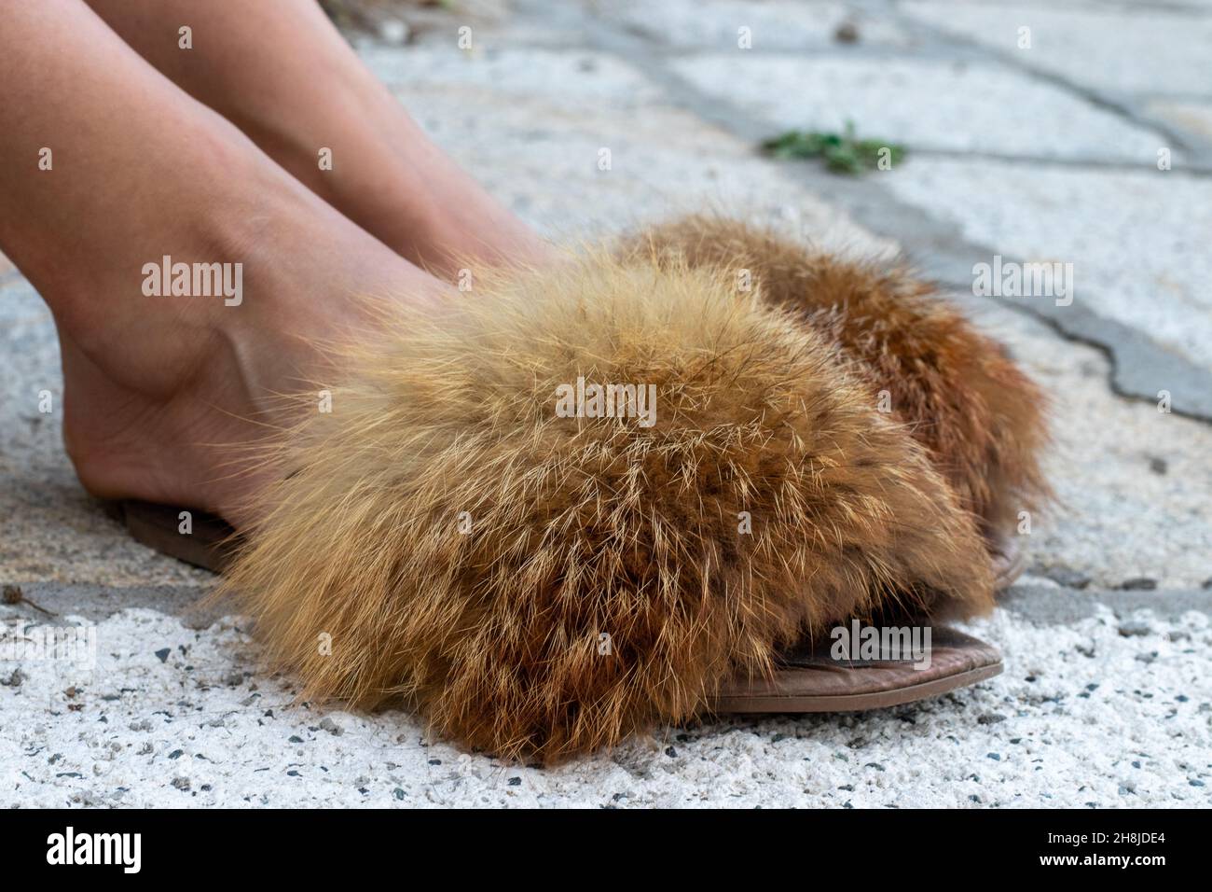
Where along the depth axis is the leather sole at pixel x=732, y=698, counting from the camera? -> around 52.0 cm
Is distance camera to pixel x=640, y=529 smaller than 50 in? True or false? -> true
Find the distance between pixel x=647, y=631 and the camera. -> around 50.7 cm
